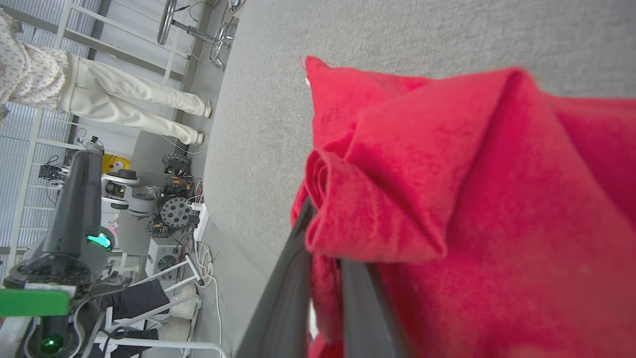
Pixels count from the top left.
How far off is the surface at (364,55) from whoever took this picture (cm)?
The camera is 15.6 cm from the surface at (364,55).
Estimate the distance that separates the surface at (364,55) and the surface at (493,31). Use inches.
About 2.9 in, straight-line.
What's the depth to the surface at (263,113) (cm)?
26.3 cm, roughly.
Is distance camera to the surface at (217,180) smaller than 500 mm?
yes
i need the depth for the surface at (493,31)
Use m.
0.100 m from the camera.
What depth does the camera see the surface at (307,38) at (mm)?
It's 214 mm away.
